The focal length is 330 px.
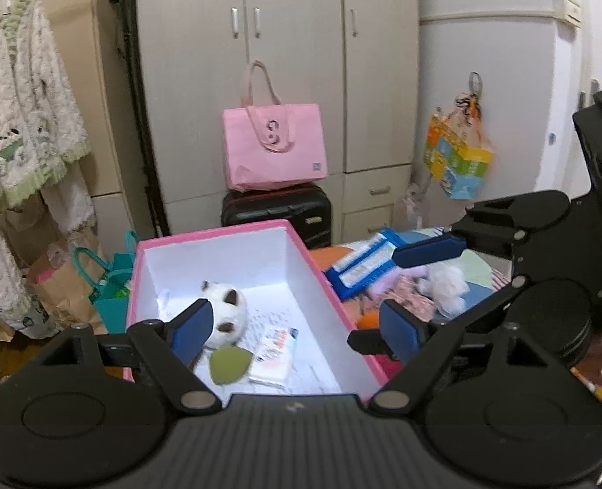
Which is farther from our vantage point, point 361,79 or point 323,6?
point 361,79

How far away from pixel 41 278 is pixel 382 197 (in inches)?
55.97

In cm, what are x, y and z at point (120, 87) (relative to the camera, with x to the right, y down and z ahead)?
(-70.9, -60.7, 104.5)

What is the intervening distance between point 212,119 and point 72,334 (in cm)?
105.9

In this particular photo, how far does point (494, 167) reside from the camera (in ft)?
3.030

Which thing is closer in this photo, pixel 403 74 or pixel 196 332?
pixel 196 332

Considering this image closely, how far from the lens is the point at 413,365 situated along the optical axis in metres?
0.077

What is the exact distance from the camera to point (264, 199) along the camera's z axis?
3.463 feet

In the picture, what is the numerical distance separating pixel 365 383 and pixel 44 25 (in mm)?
1220

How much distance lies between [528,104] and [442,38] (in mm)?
500

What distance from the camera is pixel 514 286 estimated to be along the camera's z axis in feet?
0.437

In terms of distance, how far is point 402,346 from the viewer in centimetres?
11.9

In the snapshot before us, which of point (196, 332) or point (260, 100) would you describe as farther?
point (260, 100)

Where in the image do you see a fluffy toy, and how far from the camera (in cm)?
[444,286], 42.2 cm

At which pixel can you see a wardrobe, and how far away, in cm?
(289, 65), 100.8 cm

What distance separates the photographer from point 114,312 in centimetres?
91.8

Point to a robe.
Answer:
(2, 131)

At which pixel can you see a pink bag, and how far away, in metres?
(274, 149), 1.024 metres

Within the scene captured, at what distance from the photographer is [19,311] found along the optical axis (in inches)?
26.39

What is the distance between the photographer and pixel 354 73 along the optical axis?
109.5 centimetres

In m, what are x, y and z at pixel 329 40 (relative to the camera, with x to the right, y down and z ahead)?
(0.103, -0.714, 1.001)

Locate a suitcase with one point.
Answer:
(276,215)
